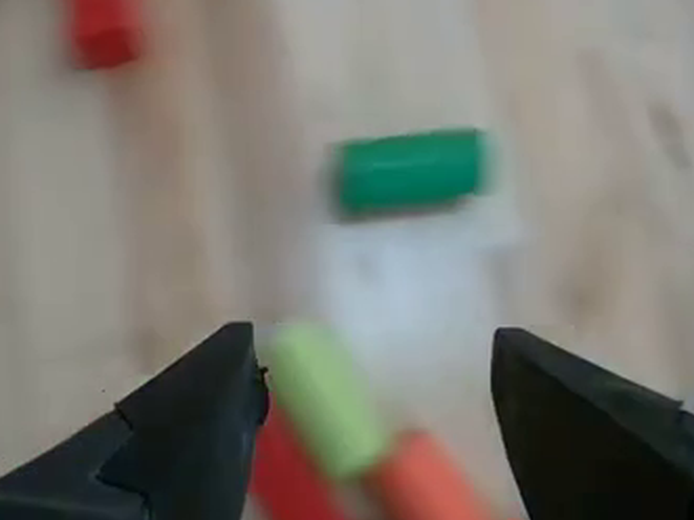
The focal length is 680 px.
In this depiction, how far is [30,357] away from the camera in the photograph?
0.878 feet

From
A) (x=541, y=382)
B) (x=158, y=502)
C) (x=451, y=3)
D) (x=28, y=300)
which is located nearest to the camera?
(x=158, y=502)

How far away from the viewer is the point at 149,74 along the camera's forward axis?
0.299m

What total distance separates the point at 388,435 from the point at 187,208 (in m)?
0.125

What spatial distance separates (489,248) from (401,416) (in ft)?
0.271

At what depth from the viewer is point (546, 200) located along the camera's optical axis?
311mm

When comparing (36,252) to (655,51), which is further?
(655,51)

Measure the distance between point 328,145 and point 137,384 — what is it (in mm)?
130

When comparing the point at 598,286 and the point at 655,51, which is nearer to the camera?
the point at 598,286

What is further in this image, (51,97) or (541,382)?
(51,97)

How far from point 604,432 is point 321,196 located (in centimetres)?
23.4

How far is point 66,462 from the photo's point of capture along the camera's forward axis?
6.4cm

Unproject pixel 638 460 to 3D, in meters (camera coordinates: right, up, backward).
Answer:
(0.028, -0.019, -0.066)

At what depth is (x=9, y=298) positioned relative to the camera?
271mm

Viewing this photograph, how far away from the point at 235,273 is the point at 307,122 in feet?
0.248

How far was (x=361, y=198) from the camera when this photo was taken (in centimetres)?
27.3

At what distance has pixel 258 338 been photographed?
0.281 metres

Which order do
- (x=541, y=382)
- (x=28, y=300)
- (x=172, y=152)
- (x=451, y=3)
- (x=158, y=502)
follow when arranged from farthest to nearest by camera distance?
1. (x=451, y=3)
2. (x=172, y=152)
3. (x=28, y=300)
4. (x=541, y=382)
5. (x=158, y=502)

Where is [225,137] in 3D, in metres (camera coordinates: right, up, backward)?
(-0.054, 0.054, -0.297)

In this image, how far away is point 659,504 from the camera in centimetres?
6.3

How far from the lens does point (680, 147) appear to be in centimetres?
32.5

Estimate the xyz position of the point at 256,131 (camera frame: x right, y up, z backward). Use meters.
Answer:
(-0.040, 0.058, -0.300)

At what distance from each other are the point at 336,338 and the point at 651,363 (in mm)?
138
